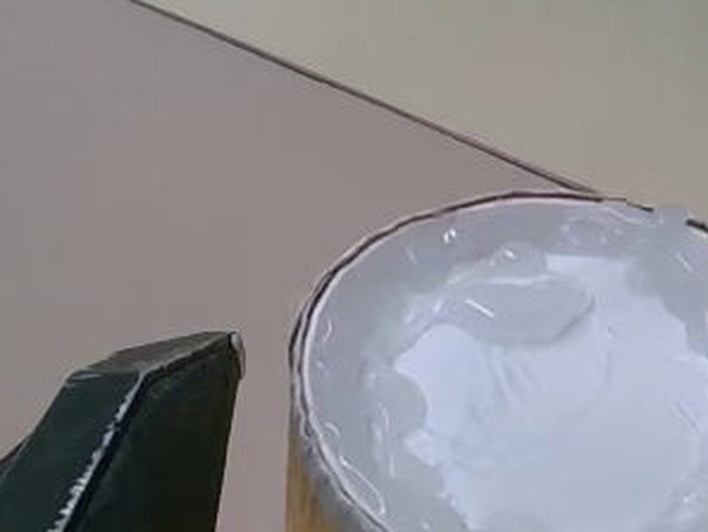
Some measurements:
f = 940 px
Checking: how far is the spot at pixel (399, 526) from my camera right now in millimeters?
about 78 millimetres

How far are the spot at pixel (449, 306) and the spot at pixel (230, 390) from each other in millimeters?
about 26 millimetres

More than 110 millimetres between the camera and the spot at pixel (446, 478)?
no

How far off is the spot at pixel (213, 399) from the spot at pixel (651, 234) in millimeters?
about 50 millimetres

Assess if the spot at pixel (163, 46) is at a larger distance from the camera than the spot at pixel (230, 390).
yes

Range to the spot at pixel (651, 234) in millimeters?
about 102 millimetres

